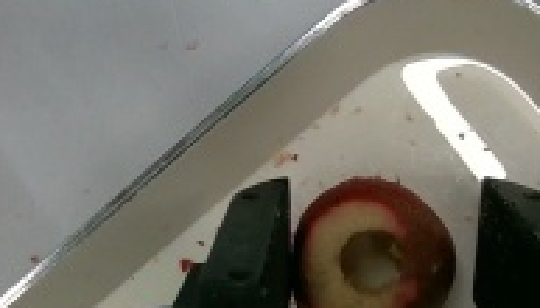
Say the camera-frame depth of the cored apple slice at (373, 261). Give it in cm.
10.1 cm

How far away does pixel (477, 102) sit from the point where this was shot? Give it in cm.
11.6 cm

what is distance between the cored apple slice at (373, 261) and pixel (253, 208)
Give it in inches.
1.0 in

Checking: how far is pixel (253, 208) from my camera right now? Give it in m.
0.090 m

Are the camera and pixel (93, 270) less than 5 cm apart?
No

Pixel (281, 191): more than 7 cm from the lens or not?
Yes

